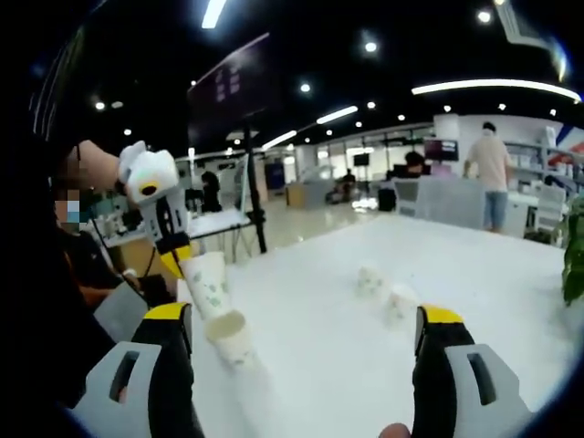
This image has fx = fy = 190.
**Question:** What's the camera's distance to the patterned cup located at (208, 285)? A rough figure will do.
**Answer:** 9 inches

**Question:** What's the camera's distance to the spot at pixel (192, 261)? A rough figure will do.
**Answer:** 9 inches

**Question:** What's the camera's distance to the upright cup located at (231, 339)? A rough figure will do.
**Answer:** 9 inches

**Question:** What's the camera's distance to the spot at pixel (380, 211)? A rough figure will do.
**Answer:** 178 inches

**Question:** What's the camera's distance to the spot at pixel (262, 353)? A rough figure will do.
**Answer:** 12 inches

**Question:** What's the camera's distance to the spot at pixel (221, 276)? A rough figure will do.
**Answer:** 9 inches

